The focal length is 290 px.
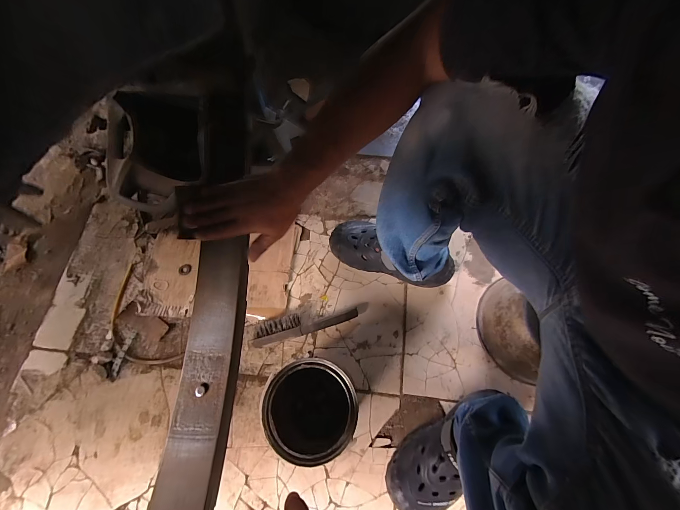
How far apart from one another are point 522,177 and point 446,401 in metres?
0.470

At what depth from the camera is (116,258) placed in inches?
26.86

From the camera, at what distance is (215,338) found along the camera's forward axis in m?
0.390

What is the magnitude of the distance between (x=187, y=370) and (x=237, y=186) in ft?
0.843

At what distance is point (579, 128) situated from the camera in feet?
0.887

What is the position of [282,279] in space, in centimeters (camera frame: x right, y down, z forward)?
(-13.4, 5.8, 67.3)

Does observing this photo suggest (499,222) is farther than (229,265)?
No

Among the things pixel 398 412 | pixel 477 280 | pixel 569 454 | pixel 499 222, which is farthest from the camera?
pixel 477 280

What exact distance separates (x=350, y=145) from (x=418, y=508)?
59.4 cm

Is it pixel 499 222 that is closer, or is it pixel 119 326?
pixel 499 222

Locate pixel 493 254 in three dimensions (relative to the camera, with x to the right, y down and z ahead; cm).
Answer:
(22.4, -0.1, 41.7)

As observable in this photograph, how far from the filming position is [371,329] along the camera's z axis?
63.4 cm

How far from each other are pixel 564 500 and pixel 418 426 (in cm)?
39.2

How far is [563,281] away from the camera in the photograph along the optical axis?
1.200ft

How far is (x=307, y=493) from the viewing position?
537 millimetres

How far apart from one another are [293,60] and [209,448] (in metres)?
1.218

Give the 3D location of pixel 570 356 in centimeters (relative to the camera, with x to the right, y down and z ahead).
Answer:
(26.4, 11.6, 32.8)

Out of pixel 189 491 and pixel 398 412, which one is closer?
pixel 189 491

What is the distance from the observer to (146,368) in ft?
1.988

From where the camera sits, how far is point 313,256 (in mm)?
705

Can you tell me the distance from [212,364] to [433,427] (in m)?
0.439

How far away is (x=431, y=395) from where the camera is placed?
58.7cm

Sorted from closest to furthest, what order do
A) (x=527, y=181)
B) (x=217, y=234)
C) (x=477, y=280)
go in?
(x=527, y=181) → (x=217, y=234) → (x=477, y=280)
